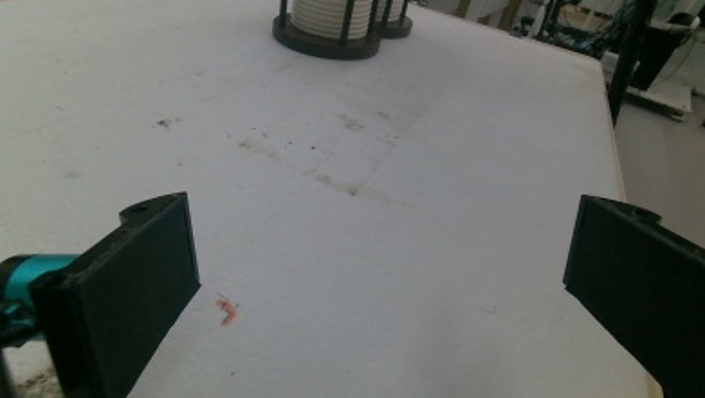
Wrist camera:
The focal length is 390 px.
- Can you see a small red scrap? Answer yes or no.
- yes
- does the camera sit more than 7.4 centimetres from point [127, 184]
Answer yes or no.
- yes
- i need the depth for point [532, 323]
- about 16.2 centimetres
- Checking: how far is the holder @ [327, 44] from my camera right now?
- about 35.2 centimetres
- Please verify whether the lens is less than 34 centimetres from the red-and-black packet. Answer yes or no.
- I can't find the red-and-black packet in this picture.
